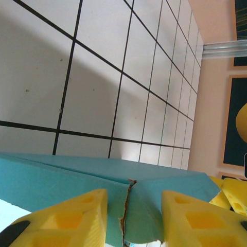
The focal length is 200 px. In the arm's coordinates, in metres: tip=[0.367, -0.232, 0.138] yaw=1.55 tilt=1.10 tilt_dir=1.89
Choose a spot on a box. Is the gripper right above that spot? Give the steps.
Box: at (69, 175)
Where the gripper would land: (75, 182)
Error right in the picture: about -0.003 m
Error up in the picture: about 0.005 m
Picture right, in the arm's axes = (cos(yaw), sin(yaw)) = (cos(1.55), sin(1.55)) = (0.021, 1.000)
Picture up, in the arm's axes = (-sin(yaw), cos(yaw)) = (-1.000, 0.021)
Move = error right * picture right + error up * picture up = -0.003 * (0.021, 1.000) + 0.005 * (-1.000, 0.021) = (-0.005, -0.003) m
Target = tip + move = (0.367, -0.232) + (-0.005, -0.003) = (0.362, -0.235) m
Length of the move = sqrt((-0.005)^2 + (-0.003)^2) = 0.006 m
Lined up (within 0.02 m)? 0.006 < 0.02, so yes
